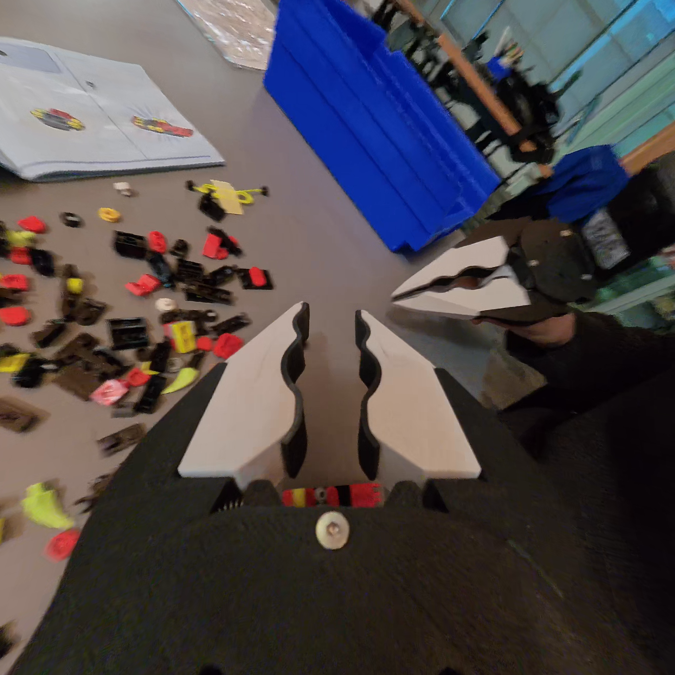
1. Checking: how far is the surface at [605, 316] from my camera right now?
Maybe 34.0 centimetres.
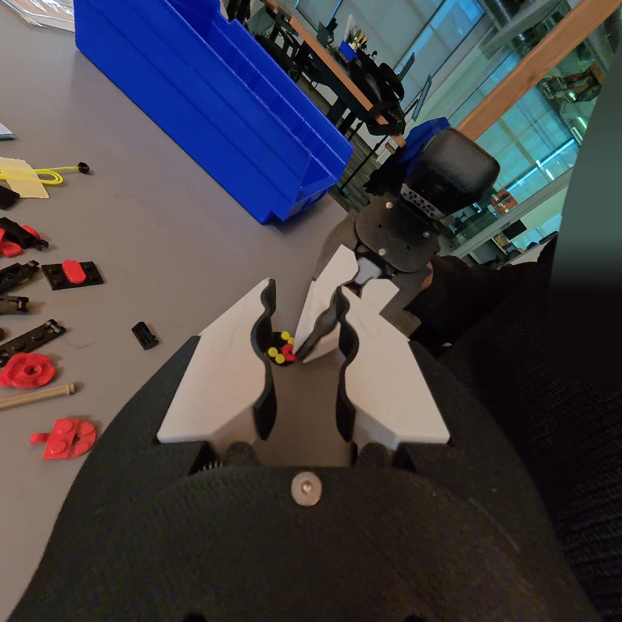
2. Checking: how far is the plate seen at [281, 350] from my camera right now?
Maybe 22.4 centimetres.
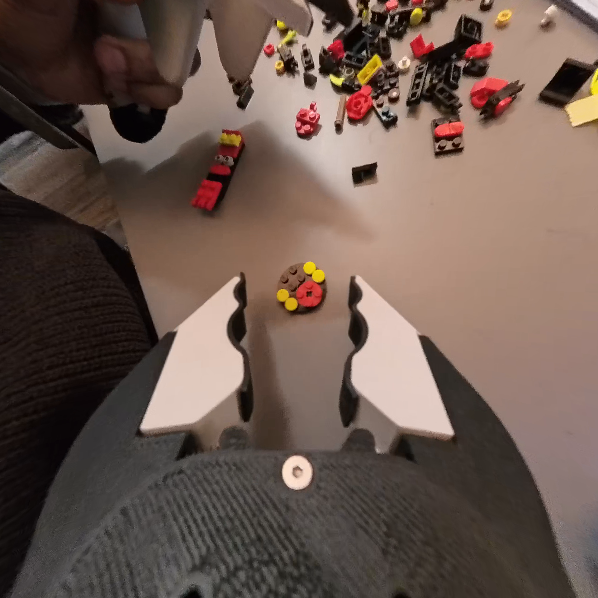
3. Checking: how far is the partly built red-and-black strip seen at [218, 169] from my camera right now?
Maybe 18.9 centimetres.
